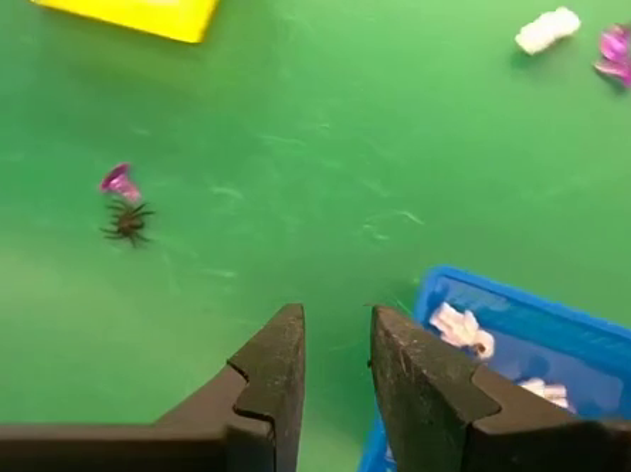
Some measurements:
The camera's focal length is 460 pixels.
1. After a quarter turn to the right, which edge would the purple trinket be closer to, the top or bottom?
bottom
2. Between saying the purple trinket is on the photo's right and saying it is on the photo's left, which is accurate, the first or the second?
the first
